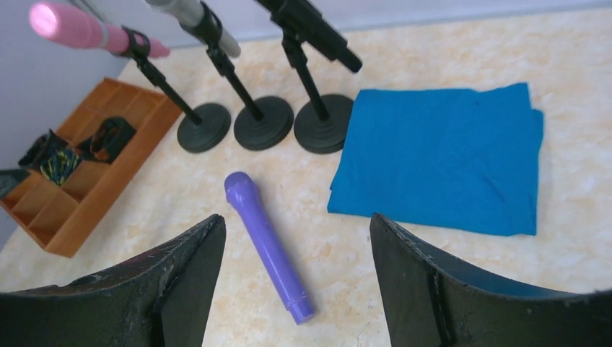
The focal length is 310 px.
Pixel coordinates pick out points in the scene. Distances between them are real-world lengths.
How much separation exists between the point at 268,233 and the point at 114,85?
0.595 meters

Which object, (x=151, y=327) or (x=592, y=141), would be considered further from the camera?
(x=592, y=141)

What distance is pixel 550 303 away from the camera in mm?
43

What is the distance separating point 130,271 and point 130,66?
0.916 m

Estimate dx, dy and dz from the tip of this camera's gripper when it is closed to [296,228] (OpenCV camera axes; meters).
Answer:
(-0.009, 0.054, 0.293)

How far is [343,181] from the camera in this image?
0.437m

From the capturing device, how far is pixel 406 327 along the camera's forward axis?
9.9 centimetres

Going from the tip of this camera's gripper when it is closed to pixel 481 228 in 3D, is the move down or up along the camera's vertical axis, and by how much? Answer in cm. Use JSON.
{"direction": "down", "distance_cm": 4.0}

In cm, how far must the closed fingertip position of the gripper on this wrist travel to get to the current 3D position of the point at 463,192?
29.0

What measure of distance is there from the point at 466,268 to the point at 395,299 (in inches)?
1.30

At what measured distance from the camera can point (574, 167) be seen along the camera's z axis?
1.189 feet

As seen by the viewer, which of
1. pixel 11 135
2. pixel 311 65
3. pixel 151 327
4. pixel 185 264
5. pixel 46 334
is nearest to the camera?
pixel 46 334

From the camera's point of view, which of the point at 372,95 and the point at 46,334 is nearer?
the point at 46,334

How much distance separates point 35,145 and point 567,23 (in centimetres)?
99.5

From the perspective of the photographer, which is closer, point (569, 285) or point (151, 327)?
point (151, 327)

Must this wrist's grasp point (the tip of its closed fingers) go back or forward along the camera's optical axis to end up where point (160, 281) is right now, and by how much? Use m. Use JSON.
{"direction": "back", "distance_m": 0.069}

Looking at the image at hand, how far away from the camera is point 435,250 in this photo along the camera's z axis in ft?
0.330

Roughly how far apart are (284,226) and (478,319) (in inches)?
15.67

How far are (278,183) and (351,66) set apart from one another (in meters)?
0.205

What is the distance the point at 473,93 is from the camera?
42.8 cm

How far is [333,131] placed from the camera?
479mm

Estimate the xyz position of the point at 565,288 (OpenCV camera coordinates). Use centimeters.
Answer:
(26.2, 11.4, 31.2)

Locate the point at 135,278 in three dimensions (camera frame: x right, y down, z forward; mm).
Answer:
(-40, 24, 73)

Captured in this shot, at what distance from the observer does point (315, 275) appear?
1.317 ft

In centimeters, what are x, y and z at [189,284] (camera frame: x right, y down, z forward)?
(-3.8, 3.5, 10.0)

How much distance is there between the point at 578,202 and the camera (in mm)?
344

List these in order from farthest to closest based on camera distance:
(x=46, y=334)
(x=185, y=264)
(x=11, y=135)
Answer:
1. (x=11, y=135)
2. (x=185, y=264)
3. (x=46, y=334)
